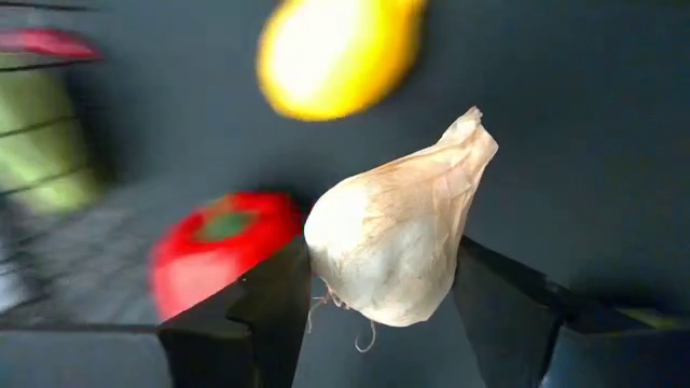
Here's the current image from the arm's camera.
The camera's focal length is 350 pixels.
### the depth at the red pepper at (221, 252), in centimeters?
16.7cm or so.

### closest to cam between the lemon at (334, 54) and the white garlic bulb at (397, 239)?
Should be the white garlic bulb.

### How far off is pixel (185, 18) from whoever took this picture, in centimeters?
About 19.0cm.

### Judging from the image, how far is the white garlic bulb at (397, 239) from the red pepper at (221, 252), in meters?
The distance is about 0.110m.

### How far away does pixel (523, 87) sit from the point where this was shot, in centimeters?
The depth is 15.2cm.

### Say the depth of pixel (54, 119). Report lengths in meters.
0.216m.

